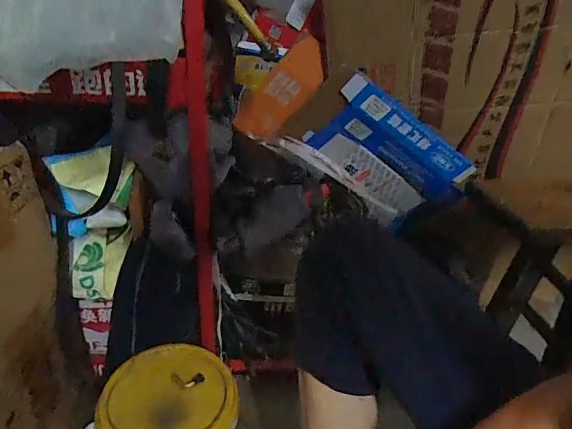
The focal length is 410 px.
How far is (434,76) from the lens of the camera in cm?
64.0

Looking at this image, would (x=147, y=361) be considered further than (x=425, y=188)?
No

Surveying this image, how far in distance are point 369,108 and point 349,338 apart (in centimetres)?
41.5

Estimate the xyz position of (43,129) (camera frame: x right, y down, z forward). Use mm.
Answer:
(-294, -102, 494)

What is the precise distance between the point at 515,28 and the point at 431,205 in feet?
1.01

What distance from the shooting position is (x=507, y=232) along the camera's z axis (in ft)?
2.48

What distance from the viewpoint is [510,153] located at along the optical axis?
70.0 centimetres

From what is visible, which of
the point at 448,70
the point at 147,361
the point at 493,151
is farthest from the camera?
the point at 493,151

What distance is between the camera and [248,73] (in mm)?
698

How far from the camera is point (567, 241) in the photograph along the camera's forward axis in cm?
72.4

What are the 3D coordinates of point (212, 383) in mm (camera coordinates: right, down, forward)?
(-99, 228, 555)

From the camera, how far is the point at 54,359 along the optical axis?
52.5 centimetres

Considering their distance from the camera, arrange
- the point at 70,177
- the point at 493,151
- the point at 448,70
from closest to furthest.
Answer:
the point at 70,177 → the point at 448,70 → the point at 493,151

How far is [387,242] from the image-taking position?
772 mm

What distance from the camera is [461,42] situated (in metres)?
0.60

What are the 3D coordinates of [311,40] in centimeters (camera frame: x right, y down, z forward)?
(4.1, -27.5, 65.6)

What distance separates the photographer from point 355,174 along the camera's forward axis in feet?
2.52

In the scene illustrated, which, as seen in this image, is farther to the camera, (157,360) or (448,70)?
(448,70)

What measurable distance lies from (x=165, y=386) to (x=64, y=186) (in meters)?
0.29

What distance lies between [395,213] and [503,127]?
22.4cm

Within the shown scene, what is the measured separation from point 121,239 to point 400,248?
0.49 metres

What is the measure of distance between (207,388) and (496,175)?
585mm

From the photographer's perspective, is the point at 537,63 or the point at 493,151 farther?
the point at 493,151
